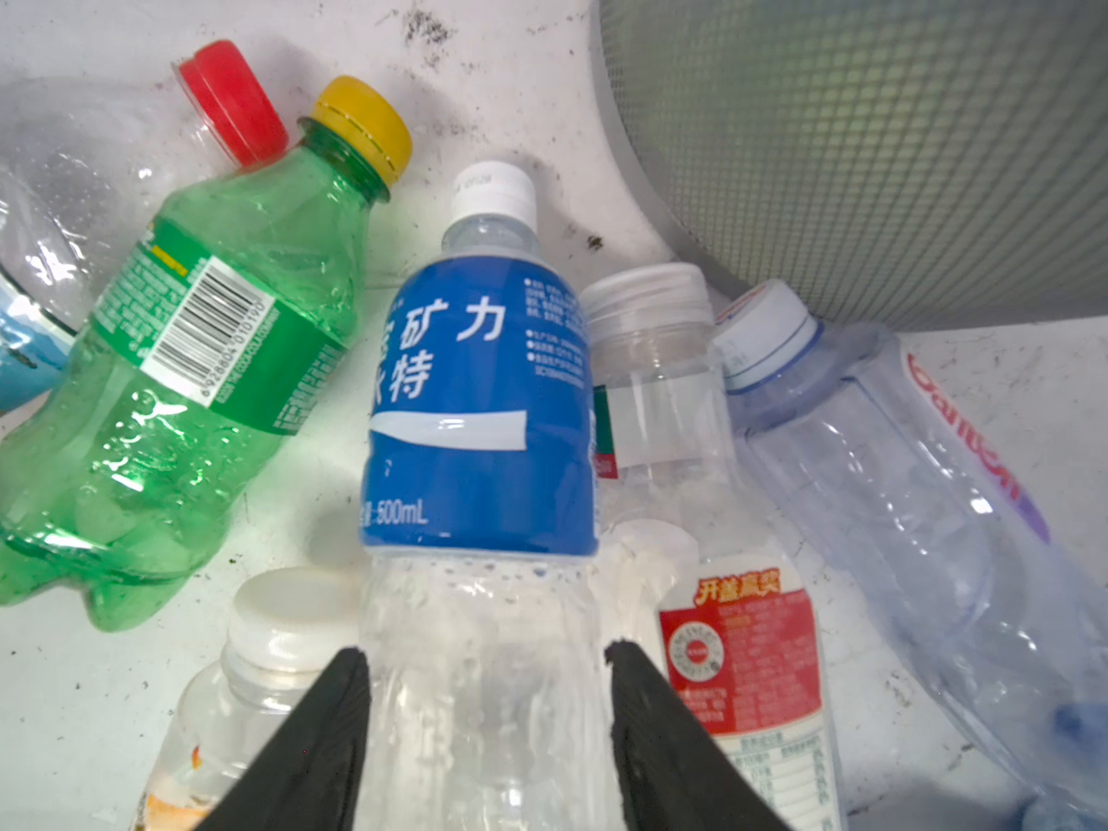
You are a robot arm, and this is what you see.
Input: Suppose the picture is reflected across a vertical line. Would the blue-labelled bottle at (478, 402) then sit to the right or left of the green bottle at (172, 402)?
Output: left
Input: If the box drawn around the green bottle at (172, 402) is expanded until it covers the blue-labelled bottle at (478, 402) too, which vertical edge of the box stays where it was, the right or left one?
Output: left
